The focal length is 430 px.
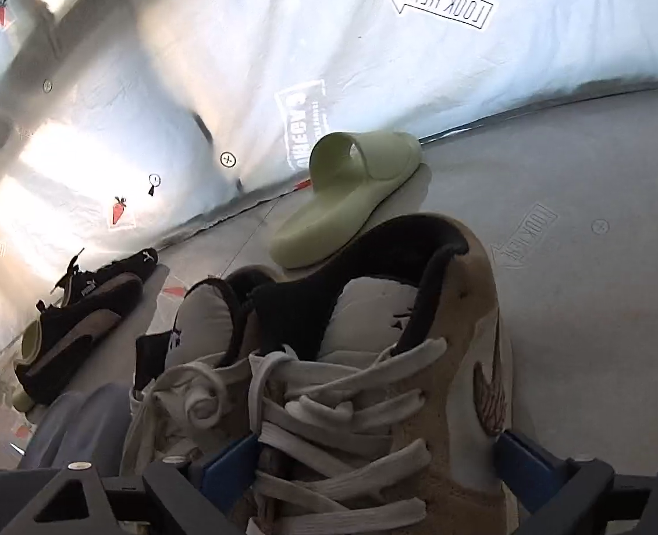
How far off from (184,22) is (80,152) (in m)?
0.37

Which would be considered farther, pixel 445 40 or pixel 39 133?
pixel 39 133

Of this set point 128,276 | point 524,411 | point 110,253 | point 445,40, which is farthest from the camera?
point 110,253

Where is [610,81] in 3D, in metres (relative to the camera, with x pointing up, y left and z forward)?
(0.275, -0.370, 0.469)

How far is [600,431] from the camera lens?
160 millimetres

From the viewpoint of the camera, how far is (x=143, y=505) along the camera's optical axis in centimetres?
7.4

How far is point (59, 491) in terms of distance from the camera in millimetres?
68

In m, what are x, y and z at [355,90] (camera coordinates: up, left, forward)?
(0.255, -0.032, 0.588)

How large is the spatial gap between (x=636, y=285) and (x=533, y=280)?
0.231 feet

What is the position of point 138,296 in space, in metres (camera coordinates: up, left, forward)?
(-0.037, 0.306, 0.651)

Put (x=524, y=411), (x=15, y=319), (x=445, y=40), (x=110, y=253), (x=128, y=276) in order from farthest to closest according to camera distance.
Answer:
(x=15, y=319)
(x=110, y=253)
(x=128, y=276)
(x=445, y=40)
(x=524, y=411)

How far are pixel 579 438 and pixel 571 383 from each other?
34mm

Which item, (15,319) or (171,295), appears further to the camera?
(15,319)

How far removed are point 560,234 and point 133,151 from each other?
743 millimetres

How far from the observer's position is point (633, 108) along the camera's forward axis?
418mm

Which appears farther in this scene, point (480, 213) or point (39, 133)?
point (39, 133)

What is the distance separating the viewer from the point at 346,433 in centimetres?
11.2

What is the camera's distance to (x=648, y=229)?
0.25 meters

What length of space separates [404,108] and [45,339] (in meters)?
0.60

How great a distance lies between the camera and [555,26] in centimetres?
44.6

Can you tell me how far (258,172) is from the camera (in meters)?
0.72

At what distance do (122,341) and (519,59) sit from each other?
653 mm

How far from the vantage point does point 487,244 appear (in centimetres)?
32.4
